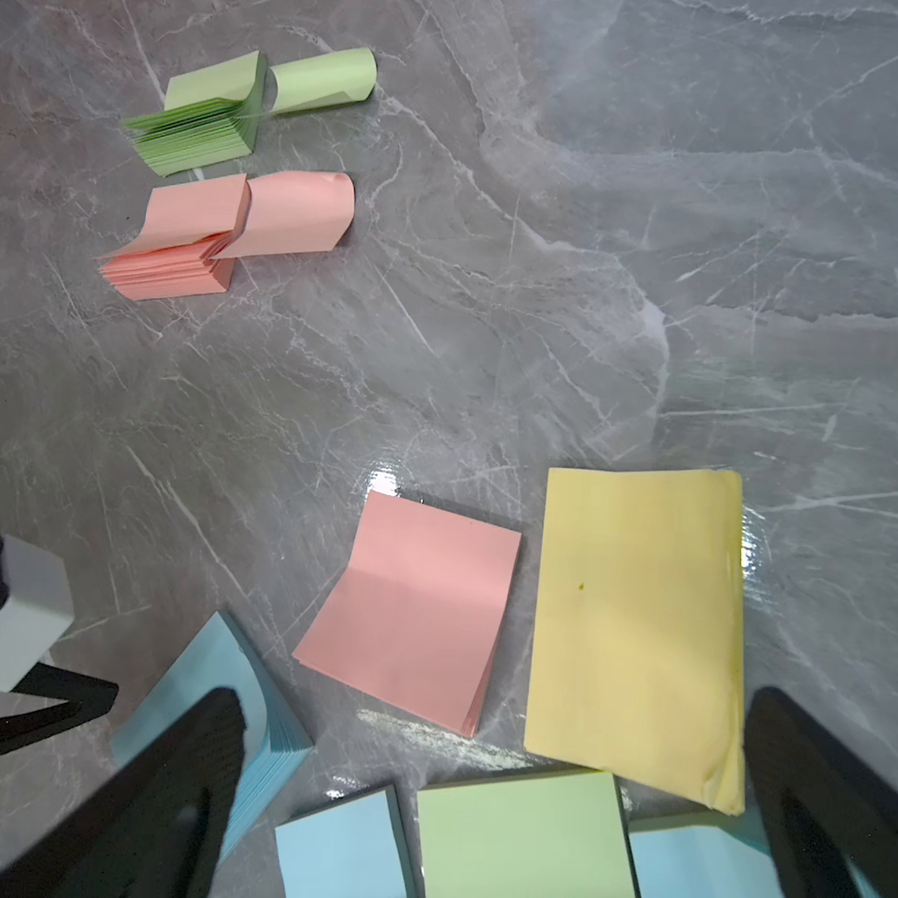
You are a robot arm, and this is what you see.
horizontal and vertical fingertip correction for the pink page located at (197,211) (meters) = left by 0.195 and up by 0.043
the green page located at (518,836) above/below tool axis (wrist cam) (meters) = down by 0.128
gap fingertips the pink paper located at (402,632) (meters) = 0.137
